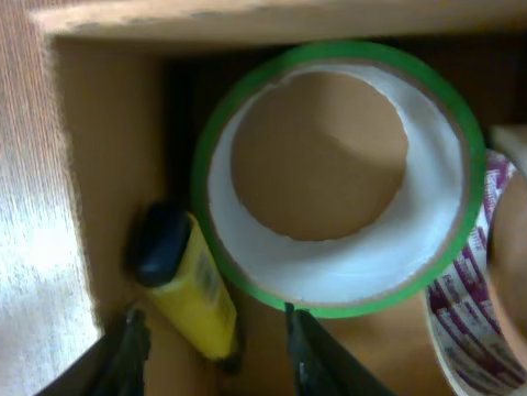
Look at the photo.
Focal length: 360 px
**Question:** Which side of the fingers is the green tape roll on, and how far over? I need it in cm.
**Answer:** right: 5.3

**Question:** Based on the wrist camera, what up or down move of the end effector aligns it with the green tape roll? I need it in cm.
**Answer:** up: 6.5

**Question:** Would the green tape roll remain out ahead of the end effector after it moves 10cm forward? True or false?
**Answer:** false

